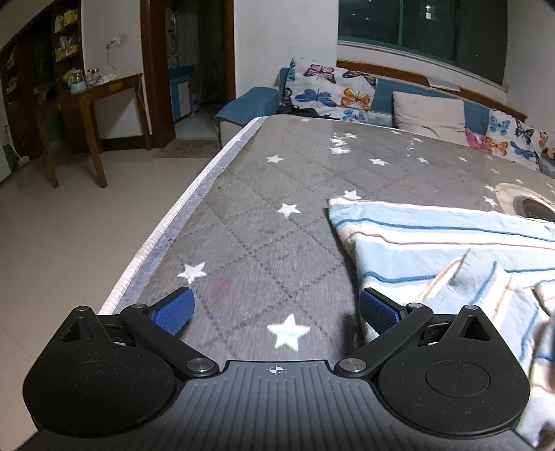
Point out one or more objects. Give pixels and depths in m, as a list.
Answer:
- cushioned bench (382, 97): 1.539 m
- grey star-patterned table (278, 180): 0.304 m

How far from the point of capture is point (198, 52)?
2.969 metres

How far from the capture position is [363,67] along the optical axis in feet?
5.494

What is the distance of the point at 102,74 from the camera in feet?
5.790

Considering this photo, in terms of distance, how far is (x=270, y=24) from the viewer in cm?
149.1

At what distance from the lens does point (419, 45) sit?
6.013 ft

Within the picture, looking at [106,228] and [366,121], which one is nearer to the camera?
[106,228]

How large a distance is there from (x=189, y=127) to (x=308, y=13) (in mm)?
1755

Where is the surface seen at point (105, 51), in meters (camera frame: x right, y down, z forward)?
(-1.620, -1.678, 1.621)

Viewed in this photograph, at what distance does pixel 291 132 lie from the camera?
458mm

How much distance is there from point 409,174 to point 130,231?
52.26 inches

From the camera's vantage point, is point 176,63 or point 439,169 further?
point 176,63

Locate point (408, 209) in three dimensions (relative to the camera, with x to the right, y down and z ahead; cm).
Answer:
(14.3, -2.1, 25.6)

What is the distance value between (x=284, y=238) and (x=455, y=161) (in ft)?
1.368

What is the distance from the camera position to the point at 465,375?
0.046 m

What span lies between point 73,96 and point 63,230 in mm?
920

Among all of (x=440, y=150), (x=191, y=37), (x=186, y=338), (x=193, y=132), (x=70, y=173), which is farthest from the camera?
(x=191, y=37)

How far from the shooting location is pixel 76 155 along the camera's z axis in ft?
7.320
